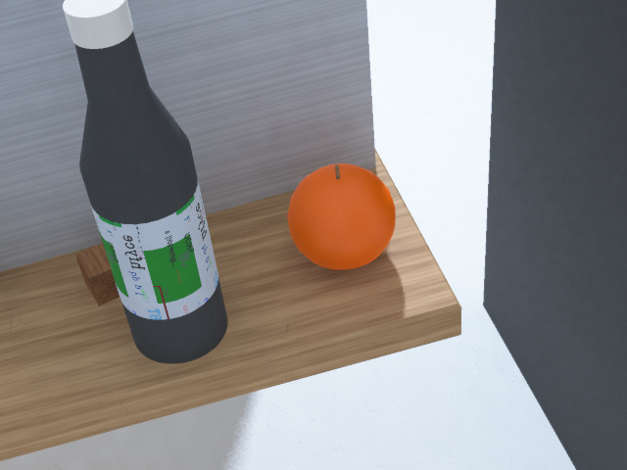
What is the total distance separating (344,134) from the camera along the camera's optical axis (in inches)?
27.58

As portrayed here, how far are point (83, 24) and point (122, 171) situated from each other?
8.0 centimetres

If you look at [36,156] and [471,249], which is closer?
[36,156]

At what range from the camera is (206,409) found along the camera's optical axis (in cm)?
152.6

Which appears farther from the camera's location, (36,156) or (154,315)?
(36,156)

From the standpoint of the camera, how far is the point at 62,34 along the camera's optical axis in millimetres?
586

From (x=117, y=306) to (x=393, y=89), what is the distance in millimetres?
1524

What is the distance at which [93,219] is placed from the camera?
0.68 meters

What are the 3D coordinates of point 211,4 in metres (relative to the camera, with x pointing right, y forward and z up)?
(-0.062, 0.604, 0.139)

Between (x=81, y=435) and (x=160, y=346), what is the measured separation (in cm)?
7.4

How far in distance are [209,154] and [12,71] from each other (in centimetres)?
14.2

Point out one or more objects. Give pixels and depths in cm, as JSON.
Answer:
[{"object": "bottle", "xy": [144, 193], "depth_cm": 51.7}]

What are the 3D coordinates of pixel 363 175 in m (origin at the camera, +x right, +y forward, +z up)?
(0.032, 0.628, 0.037)

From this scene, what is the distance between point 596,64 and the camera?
1.03 meters

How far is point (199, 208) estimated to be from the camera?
554 millimetres

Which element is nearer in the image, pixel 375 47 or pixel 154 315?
pixel 154 315

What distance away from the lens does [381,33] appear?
2.27 metres

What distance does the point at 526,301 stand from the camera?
1.42 metres
